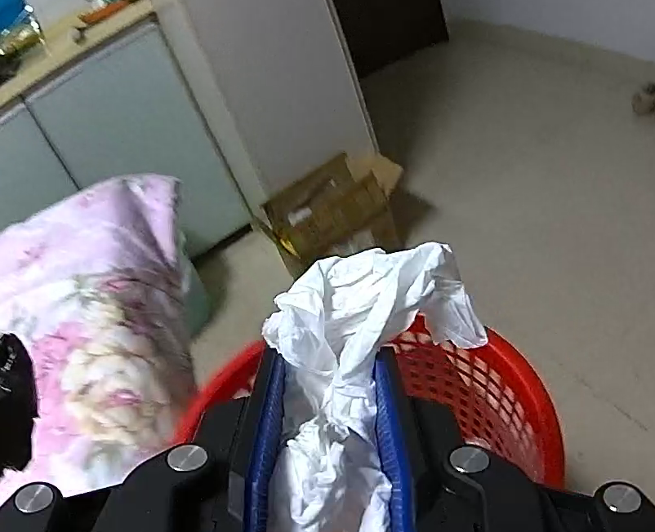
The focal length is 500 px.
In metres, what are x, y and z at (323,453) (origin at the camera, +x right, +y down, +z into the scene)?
(-0.001, 0.036, 0.093)

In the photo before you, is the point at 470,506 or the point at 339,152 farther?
the point at 339,152

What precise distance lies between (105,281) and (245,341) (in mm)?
876

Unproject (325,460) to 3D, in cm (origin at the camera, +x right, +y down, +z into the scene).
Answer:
(0.0, 3.7, 9.1)

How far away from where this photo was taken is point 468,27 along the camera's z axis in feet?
7.025

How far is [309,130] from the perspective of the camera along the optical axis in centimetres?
115.2

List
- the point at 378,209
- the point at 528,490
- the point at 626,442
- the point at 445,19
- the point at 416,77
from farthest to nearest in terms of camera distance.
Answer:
the point at 445,19
the point at 416,77
the point at 378,209
the point at 626,442
the point at 528,490

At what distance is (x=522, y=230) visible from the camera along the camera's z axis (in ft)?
3.980

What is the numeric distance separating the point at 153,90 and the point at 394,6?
4.503 feet

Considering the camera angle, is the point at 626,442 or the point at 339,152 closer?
the point at 626,442

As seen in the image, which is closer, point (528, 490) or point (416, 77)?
point (528, 490)

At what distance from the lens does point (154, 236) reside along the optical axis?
1.601 ft

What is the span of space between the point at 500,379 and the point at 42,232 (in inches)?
18.63

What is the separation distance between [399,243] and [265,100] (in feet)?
1.594

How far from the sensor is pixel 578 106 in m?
1.511

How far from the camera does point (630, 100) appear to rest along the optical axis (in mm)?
1450

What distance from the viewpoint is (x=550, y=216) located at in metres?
1.213

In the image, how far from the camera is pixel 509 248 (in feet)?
3.889

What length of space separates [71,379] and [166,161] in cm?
107.7

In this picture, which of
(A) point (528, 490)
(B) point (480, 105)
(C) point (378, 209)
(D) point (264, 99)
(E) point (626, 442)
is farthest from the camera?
(B) point (480, 105)

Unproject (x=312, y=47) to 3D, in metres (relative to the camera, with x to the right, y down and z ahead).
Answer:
(-0.034, -0.485, 1.046)

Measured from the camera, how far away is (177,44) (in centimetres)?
105.9

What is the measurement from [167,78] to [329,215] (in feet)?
1.799
